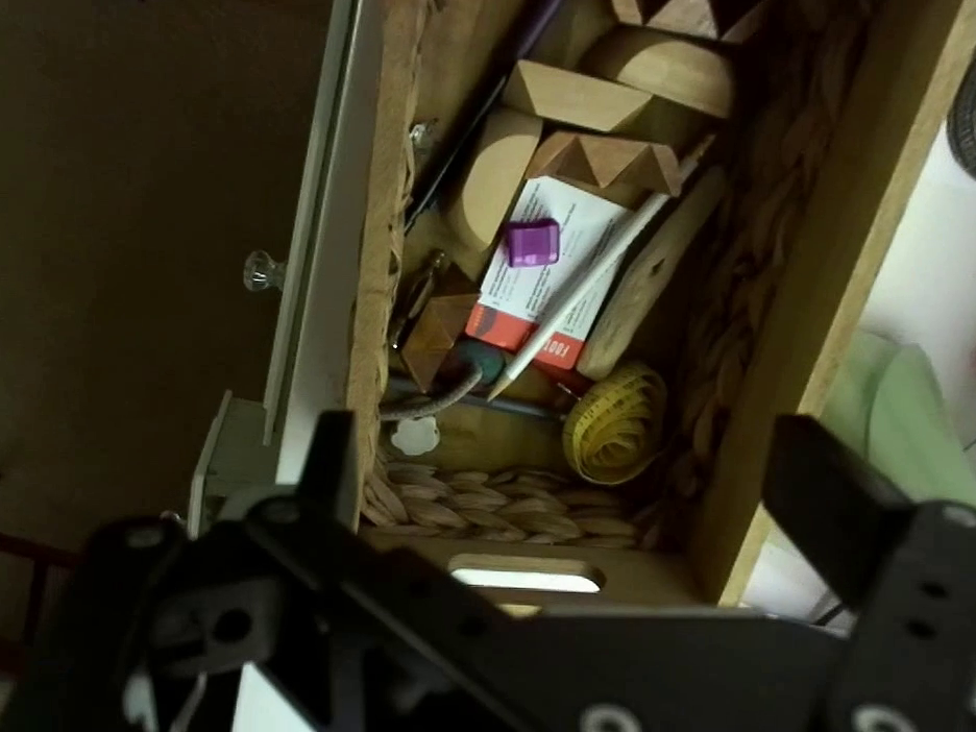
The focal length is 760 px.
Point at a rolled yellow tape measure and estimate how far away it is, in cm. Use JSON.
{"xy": [611, 430], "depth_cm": 42.0}
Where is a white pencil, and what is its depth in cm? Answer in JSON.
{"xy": [576, 295], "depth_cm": 39.8}
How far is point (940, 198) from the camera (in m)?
0.392
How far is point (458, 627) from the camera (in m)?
0.085
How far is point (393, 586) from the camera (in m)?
0.091
